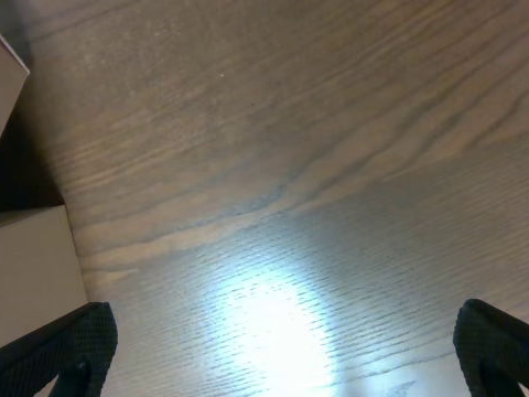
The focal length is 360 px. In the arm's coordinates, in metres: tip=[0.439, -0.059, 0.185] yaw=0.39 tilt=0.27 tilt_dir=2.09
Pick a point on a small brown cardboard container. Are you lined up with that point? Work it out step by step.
Small brown cardboard container: at (13, 263)
Where the gripper would land: (293, 200)
Gap right in the image ~ -0.187 m
Gap up in the image ~ -0.034 m
Image right, in the arm's axes = (cos(yaw), sin(yaw)) = (cos(0.39), sin(0.39)) = (0.925, 0.380)
Image up, in the arm's axes = (-sin(yaw), cos(yaw)) = (-0.380, 0.925)
Move = gap right * image right + gap up * image up = -0.187 * (0.925, 0.380) + (-0.034) * (-0.380, 0.925) = (-0.160, -0.103) m
Target = tip + move = (0.439, -0.059) + (-0.160, -0.103) = (0.279, -0.162) m
Length of the move = sqrt((-0.160)**2 + (-0.103)**2) = 0.190 m
Lined up (within 0.02 m)? 0.190 >= 0.02, so no
